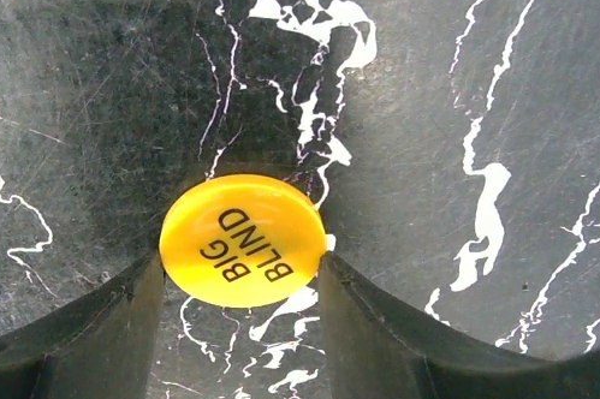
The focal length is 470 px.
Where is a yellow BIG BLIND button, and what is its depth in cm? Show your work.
Pixel: (243, 238)
Edge pixels: (159, 253), (323, 229)
Size in pixels = sqrt((323 - 159)**2 + (253 - 229)**2) = 166 px
Real size ~ 4.9 cm
Depth = focal length * real size / size in pixels = 470 * 4.9 / 166 = 13.9 cm
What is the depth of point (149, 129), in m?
0.12
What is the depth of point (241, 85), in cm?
11.6
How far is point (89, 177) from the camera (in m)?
0.13
